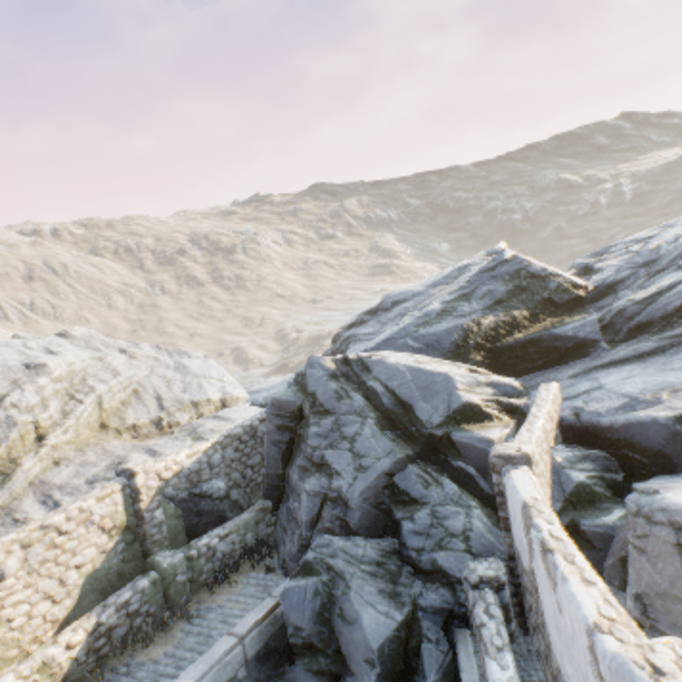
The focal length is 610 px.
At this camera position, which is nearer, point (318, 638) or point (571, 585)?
point (571, 585)

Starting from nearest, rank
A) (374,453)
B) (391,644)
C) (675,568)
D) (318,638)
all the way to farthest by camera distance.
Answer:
(675,568), (391,644), (318,638), (374,453)

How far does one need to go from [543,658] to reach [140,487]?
9.17 m

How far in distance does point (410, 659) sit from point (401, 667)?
9.6 inches

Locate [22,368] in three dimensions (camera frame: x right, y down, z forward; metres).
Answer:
(-11.40, 0.96, 21.42)

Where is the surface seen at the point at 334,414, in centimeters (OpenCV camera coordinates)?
(-21, 181, 1554)

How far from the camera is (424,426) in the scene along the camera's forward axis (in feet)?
47.4

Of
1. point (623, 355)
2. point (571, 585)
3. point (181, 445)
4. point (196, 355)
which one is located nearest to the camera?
point (571, 585)

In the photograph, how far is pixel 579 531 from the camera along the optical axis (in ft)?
41.9

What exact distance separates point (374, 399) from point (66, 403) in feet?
37.5

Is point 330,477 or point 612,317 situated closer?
point 330,477

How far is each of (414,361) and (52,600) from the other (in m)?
9.97

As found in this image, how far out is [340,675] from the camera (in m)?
12.6

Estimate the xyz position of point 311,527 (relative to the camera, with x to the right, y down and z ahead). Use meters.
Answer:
(-0.72, 4.22, 14.31)

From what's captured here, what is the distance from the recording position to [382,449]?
14.3 metres

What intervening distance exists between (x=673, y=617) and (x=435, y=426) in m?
5.76

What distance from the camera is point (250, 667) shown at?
1271 centimetres

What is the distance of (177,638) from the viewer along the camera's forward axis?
1306 cm

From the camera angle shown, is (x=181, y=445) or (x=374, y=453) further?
(x=181, y=445)

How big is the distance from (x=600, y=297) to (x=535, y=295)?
2.38 meters

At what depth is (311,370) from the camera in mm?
16847

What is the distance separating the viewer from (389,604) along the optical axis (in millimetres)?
12374

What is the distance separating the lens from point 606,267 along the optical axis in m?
24.0
